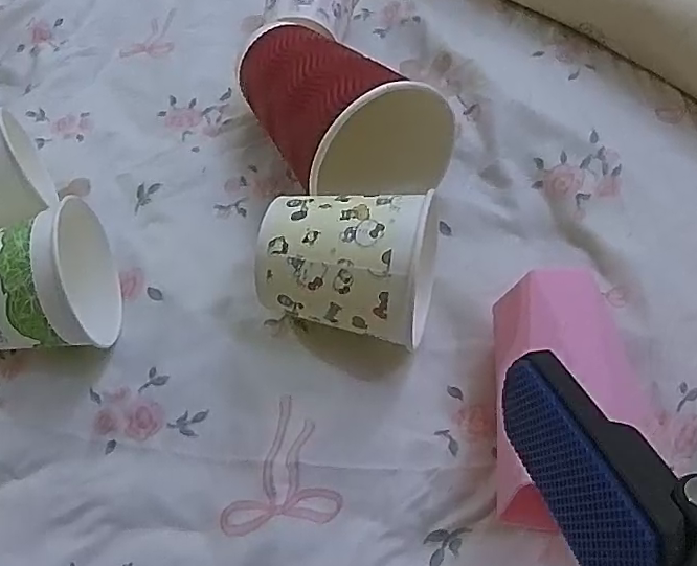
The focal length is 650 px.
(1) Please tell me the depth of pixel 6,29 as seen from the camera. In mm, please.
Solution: approx. 466 mm
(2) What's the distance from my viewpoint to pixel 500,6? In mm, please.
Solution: approx. 435 mm
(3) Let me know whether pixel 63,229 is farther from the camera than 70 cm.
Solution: no
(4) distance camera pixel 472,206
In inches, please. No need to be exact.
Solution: approx. 14 in
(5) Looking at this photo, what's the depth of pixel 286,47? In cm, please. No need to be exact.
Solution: approx. 35 cm
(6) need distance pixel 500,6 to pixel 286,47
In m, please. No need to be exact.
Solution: approx. 0.19 m
